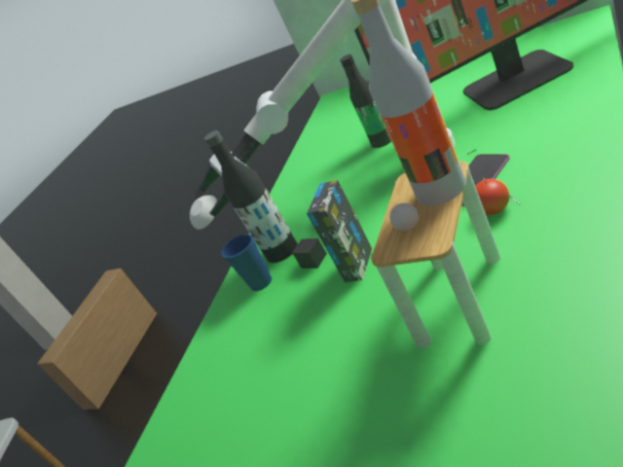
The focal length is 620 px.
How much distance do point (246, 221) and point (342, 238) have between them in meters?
0.251

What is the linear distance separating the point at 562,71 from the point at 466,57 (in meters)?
0.212

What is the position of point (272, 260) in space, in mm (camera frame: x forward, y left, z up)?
(1303, 83, -57)

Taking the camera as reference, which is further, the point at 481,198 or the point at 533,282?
the point at 481,198

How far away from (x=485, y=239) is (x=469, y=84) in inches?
26.63

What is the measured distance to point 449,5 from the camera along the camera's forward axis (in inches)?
52.91

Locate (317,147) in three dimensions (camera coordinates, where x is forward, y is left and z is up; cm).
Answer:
(166.0, -1.7, 23.1)

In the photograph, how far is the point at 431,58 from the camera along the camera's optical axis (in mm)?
1394

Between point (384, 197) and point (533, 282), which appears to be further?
point (384, 197)

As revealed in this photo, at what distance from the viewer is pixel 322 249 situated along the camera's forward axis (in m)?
1.236

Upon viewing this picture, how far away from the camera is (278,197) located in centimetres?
153.4

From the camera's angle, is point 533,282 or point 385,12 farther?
point 385,12

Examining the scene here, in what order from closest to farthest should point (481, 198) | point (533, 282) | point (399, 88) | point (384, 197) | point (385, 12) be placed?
point (399, 88)
point (533, 282)
point (481, 198)
point (385, 12)
point (384, 197)

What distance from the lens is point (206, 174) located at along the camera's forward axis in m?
1.436

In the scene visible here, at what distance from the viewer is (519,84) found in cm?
142.4

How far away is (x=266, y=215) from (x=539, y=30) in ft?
3.044

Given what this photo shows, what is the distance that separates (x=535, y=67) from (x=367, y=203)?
1.752ft

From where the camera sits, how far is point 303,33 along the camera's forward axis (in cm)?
183.1

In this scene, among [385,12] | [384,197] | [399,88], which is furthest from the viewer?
[384,197]

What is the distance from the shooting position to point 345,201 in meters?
1.119

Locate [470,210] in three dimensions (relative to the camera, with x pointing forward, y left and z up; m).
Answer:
(0.958, -0.246, 0.035)

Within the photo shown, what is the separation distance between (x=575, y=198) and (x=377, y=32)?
1.644 feet

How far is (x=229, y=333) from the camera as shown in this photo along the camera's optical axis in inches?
46.60
